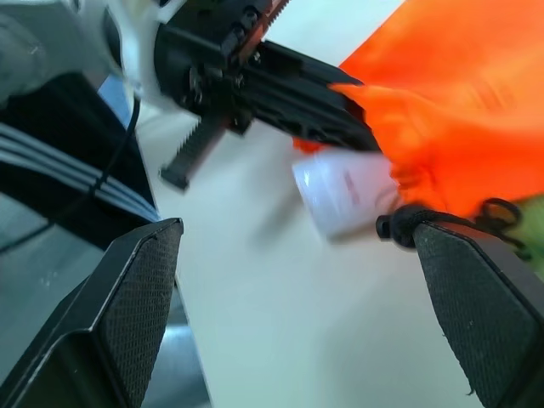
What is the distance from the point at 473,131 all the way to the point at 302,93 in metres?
0.065

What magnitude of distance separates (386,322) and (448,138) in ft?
0.258

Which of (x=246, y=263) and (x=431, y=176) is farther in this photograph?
(x=246, y=263)

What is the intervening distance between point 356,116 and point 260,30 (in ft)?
0.174

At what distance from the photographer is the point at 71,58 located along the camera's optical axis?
180 millimetres

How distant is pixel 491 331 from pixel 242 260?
13.5 cm

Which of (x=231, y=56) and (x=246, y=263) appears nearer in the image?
(x=231, y=56)

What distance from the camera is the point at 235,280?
18.2 cm

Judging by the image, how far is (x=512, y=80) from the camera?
14.7cm

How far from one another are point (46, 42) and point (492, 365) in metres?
0.222

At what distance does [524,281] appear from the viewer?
62 millimetres

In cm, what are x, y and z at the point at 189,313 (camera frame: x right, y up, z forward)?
(-4.2, -5.9, 18.1)

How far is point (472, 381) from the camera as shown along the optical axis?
0.071 meters

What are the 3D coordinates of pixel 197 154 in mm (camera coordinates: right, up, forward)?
(-32, 22, 151)

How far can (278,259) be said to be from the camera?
179 millimetres

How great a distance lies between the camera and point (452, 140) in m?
0.119

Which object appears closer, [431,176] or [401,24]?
[431,176]

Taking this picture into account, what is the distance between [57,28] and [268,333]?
18.0 centimetres

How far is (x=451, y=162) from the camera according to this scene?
12.4 centimetres

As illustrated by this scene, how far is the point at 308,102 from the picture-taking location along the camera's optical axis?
0.137m

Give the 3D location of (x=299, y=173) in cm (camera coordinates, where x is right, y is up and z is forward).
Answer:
(1.6, 1.5, 17.0)
